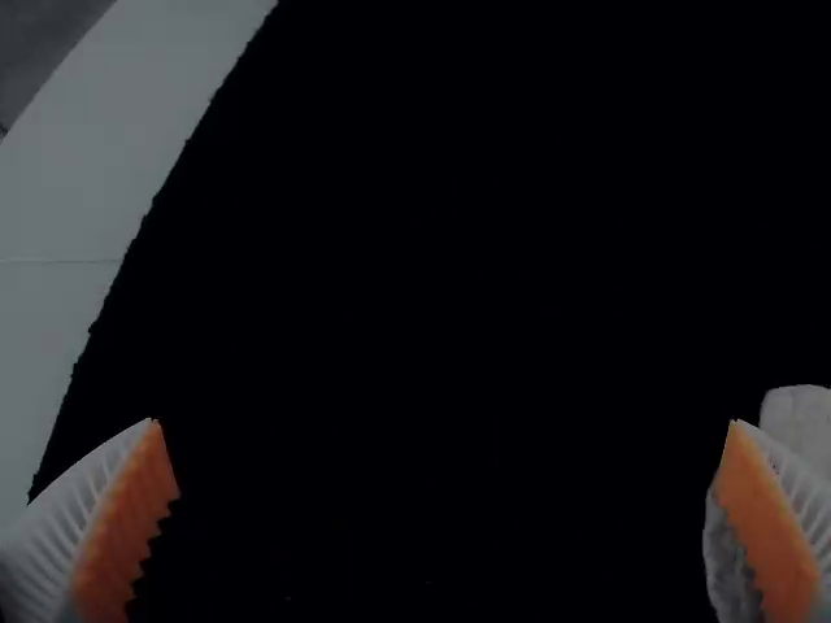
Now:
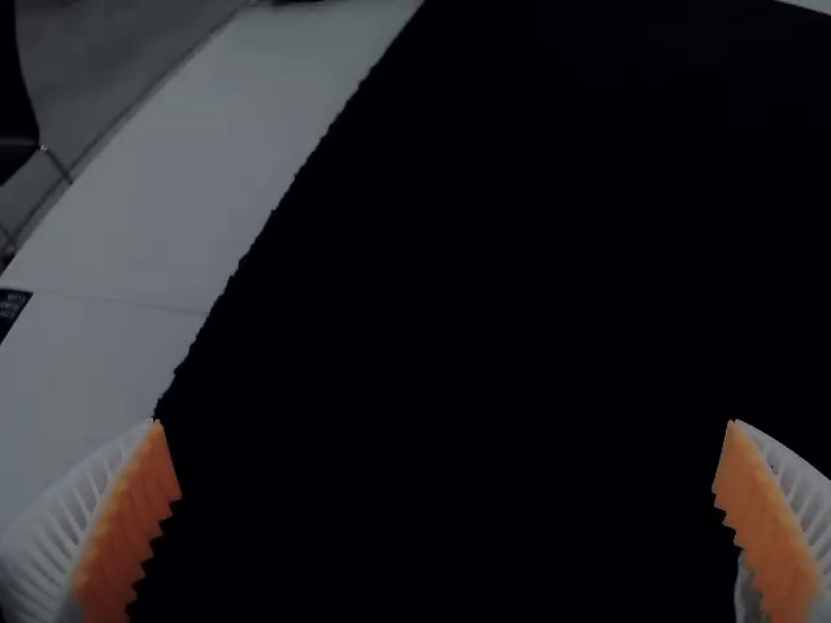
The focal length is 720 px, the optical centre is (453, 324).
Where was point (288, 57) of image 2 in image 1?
out of view
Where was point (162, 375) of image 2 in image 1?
[78, 338]
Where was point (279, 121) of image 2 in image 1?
[202, 47]
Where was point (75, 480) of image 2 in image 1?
on the gripper
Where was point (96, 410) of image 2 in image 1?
[19, 385]
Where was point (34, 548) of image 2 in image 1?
on the gripper
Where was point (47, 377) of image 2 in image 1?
out of view
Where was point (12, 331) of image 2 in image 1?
out of view
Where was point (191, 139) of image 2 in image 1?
[113, 80]
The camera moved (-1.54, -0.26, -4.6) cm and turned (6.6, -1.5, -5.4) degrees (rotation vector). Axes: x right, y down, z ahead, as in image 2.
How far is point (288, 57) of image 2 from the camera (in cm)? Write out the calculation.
Same point in image 1: out of view, so can't triangulate
Estimated depth: about 56.9 cm
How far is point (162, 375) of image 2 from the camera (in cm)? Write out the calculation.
Same point in image 1: (78, 338)
Lens distortion: too large to triangulate
Estimated depth: about 32.7 cm
